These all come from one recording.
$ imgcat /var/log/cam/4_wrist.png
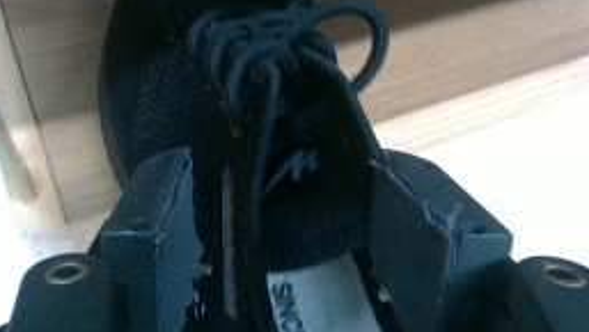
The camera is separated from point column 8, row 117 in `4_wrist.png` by 0.23 m.
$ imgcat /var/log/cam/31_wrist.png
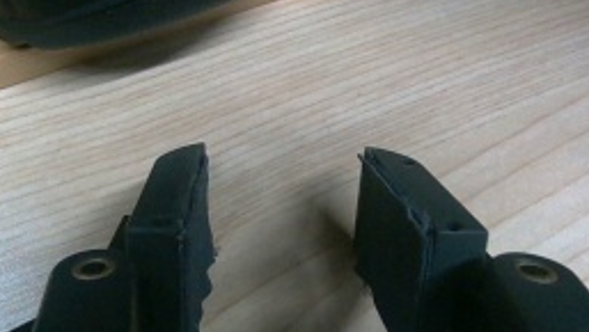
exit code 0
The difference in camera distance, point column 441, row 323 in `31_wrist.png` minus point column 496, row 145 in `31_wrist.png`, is -0.06 m.
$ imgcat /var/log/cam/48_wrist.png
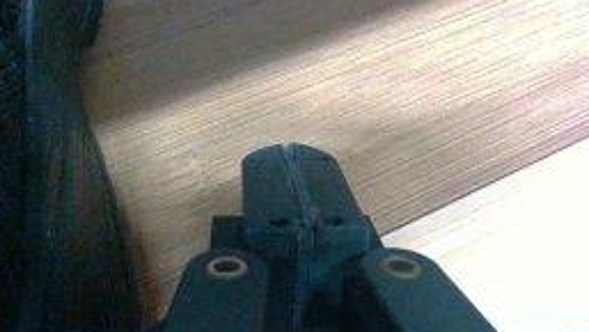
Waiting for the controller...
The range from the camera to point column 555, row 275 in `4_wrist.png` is 0.07 m.
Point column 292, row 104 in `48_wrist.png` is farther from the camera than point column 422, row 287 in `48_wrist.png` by 0.07 m.
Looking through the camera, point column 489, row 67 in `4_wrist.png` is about 0.32 m away.
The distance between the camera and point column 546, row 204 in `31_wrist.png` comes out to 0.12 m.
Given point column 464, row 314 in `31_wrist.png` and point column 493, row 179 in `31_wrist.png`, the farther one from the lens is point column 493, row 179 in `31_wrist.png`.
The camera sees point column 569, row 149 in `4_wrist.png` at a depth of 0.31 m.
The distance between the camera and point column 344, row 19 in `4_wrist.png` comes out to 0.32 m.
